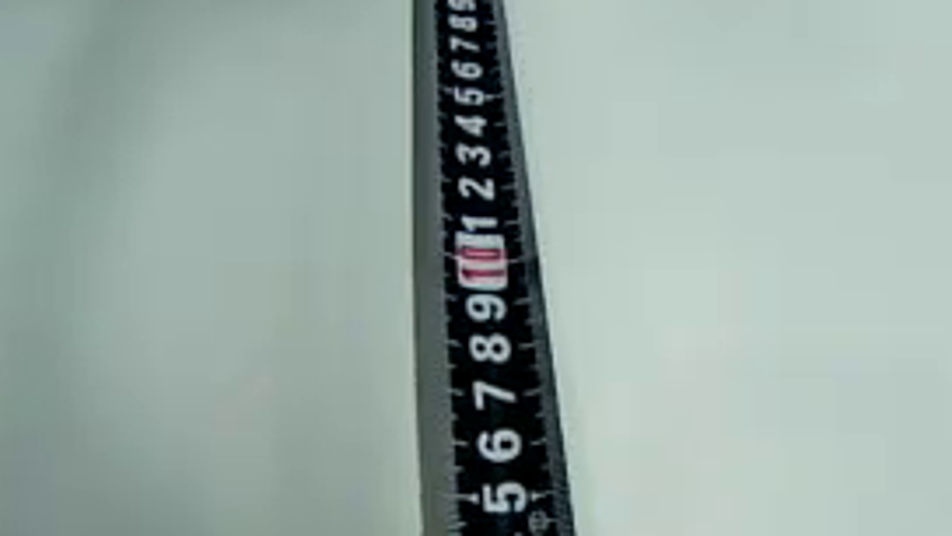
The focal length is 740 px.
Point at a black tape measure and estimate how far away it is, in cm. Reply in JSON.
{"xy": [495, 464], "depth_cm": 13.5}
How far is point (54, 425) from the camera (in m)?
0.145
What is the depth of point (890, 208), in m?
0.186
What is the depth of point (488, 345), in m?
0.148
